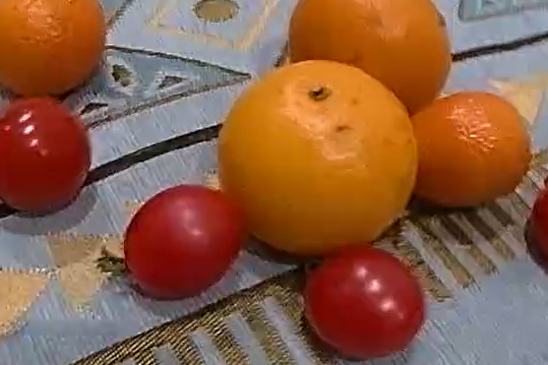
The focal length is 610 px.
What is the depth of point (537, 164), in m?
0.220
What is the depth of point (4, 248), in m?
0.163
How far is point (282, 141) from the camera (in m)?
0.149
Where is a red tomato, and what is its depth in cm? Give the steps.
Location: (185, 237)
Edges: (124, 242), (242, 242)
Apparent span = 242 − 124 = 118 px
Real span ≈ 3.0 cm
Distance from the camera = focal length × real span ÷ apparent span = 610 × 3.0 ÷ 118 = 15.5 cm
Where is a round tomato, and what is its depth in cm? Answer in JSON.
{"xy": [31, 144], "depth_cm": 15.4}
